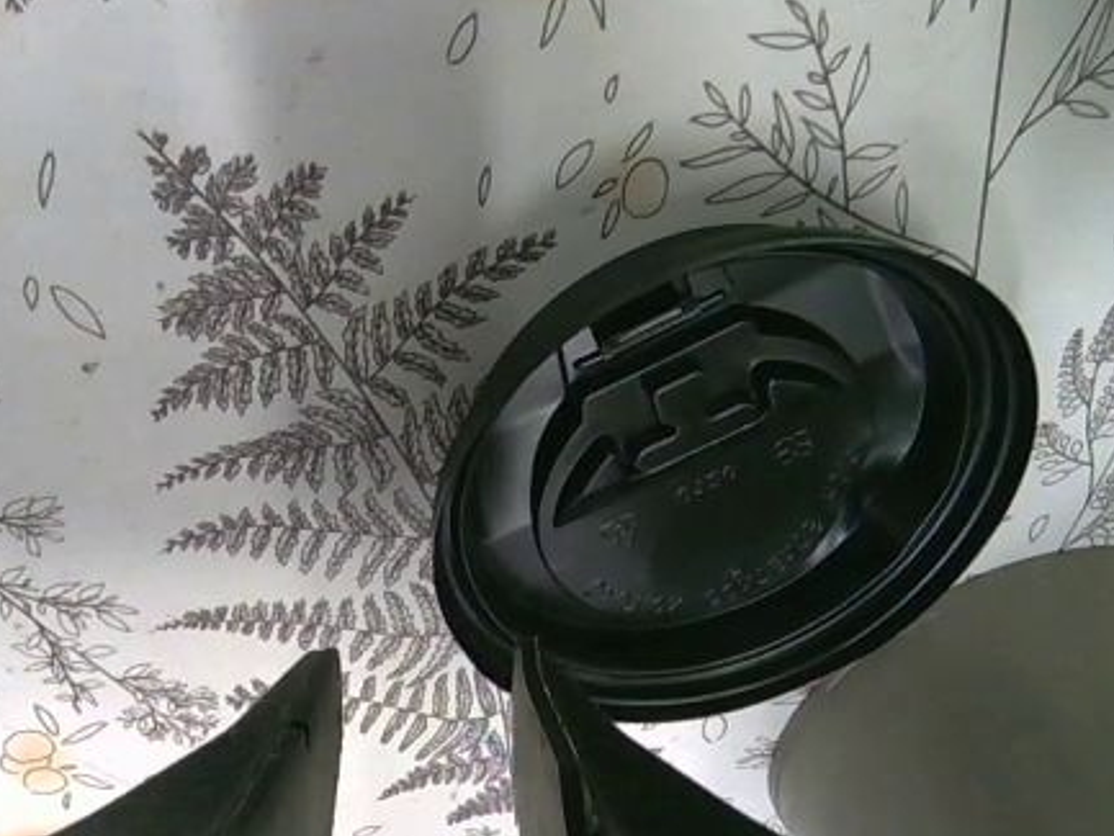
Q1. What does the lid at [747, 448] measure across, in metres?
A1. approximately 0.090 metres

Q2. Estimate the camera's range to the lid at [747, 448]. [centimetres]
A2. approximately 16.1 centimetres

